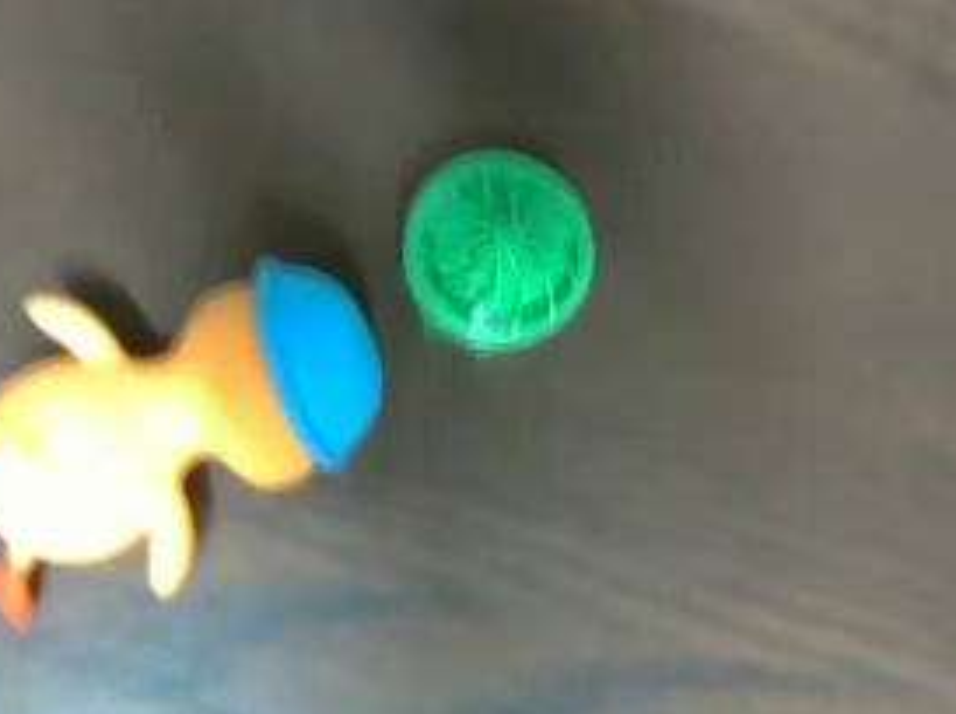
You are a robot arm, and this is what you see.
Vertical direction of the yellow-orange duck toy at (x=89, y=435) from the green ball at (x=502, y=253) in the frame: down
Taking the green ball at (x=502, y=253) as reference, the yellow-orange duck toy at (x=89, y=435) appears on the left side in the photo.
